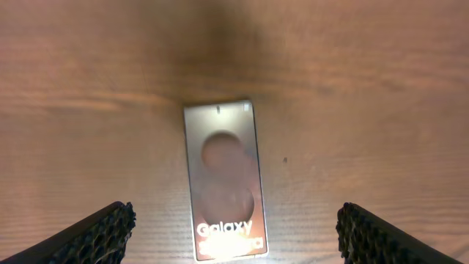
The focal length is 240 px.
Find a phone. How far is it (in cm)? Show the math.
Pixel: (229, 216)
Opposite edges: (190, 185), (260, 178)
Apparent size = sqrt((260 - 190)**2 + (185 - 178)**2) = 70 px
Real size ~ 7.5 cm
Depth = focal length * real size / apparent size = 240 * 7.5 / 70 = 25.7 cm
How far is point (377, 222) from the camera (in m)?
0.08
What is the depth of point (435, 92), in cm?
28.7
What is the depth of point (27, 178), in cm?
24.7
